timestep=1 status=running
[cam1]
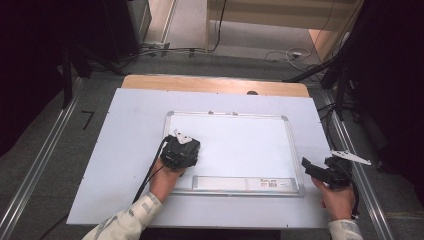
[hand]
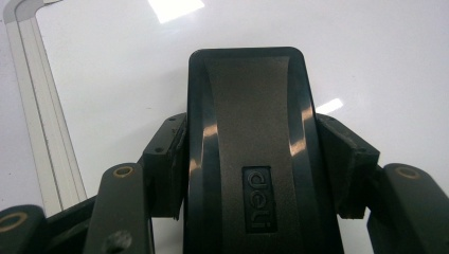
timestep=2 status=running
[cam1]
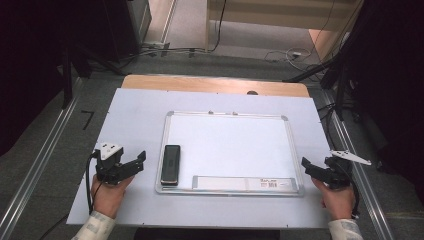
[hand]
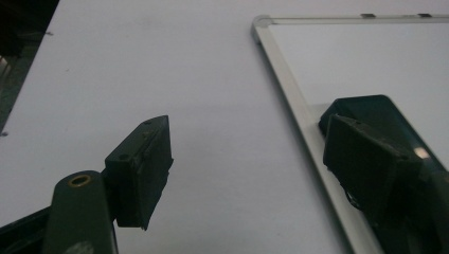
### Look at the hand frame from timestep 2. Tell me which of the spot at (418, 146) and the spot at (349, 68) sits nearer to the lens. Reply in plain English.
In the comparison between the spot at (418, 146) and the spot at (349, 68), the closer to the camera is the spot at (418, 146).

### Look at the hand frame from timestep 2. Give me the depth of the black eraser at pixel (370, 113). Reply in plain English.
Along the camera's viewing axis, the black eraser at pixel (370, 113) is 17.0 cm out.

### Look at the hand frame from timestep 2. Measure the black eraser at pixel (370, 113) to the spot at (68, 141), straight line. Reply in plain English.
In the real scene, the black eraser at pixel (370, 113) and the spot at (68, 141) are separated by 22.5 cm, point to point.

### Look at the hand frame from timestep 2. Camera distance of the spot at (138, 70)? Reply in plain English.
Seen from the camera, the spot at (138, 70) lies at a depth of 21.7 cm.

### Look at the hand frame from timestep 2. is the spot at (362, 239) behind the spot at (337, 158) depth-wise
yes

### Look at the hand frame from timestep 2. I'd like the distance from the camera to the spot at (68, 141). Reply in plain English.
The depth of the spot at (68, 141) is 16.8 cm.

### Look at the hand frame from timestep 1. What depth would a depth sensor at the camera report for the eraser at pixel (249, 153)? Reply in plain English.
The distance from the camera to the eraser at pixel (249, 153) is 8.1 cm.

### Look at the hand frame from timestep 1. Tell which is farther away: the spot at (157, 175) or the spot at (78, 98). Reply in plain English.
When the spot at (157, 175) and the spot at (78, 98) are compared by camera distance, the farther is the spot at (78, 98).

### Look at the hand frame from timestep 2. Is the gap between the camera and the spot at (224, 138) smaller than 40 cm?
yes

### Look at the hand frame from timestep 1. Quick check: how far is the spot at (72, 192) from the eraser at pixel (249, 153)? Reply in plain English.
Between the spot at (72, 192) and the eraser at pixel (249, 153), the distance is 8.5 cm.

